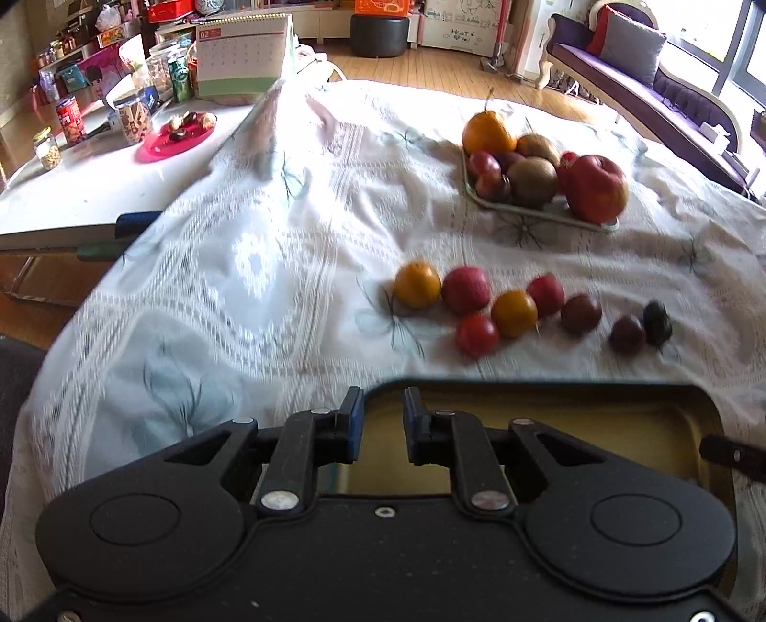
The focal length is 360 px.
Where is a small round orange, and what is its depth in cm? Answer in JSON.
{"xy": [514, 312], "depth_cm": 27.0}
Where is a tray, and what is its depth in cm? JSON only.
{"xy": [557, 210], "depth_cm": 35.6}
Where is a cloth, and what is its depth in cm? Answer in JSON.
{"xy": [253, 303], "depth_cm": 24.0}
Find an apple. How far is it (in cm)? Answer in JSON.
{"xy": [597, 184], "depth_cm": 30.6}
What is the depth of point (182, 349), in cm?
17.2
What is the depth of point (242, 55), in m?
0.640
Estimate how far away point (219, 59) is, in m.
0.646
